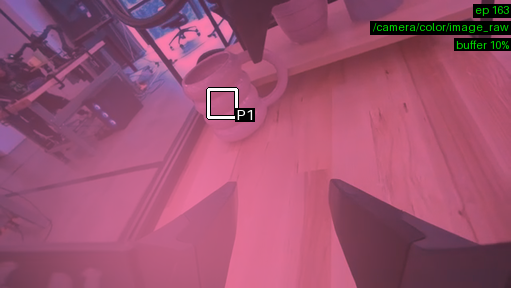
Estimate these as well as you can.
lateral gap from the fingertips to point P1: left 5.7 centimetres
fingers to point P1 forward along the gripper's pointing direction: 23.5 centimetres
